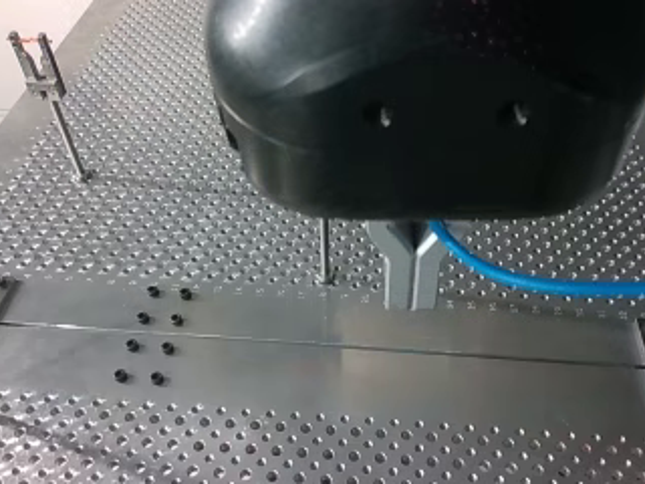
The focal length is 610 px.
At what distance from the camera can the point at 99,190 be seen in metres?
0.686

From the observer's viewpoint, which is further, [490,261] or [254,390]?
[490,261]

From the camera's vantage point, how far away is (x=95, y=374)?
1.728ft

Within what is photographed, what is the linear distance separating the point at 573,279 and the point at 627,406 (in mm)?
137

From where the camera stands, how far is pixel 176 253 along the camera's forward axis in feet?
2.033

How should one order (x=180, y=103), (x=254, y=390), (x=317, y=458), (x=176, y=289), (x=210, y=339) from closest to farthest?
(x=317, y=458), (x=254, y=390), (x=210, y=339), (x=176, y=289), (x=180, y=103)

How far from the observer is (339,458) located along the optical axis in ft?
1.535

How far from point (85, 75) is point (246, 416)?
560mm

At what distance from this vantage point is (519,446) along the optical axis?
46.9cm

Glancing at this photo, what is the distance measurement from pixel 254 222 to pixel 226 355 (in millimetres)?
164

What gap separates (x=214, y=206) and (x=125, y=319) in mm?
159

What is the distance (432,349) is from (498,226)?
0.578 ft

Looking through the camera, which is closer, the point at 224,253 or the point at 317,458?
the point at 317,458

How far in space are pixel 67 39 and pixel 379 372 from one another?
27.18 inches

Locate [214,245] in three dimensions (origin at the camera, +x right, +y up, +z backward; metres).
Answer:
(-0.108, -0.003, -0.626)

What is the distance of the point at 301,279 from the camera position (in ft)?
1.945

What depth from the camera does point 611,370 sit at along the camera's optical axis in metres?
0.514

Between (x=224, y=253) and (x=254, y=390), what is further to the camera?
(x=224, y=253)

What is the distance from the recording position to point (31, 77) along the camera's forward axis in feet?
1.985

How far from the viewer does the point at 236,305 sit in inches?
22.55

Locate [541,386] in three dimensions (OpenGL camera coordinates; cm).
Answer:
(18.5, -12.2, -50.6)

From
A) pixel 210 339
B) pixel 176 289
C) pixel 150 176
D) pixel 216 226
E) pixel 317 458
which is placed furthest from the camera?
pixel 150 176

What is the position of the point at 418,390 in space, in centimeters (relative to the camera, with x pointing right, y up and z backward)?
(8.0, -12.4, -50.6)
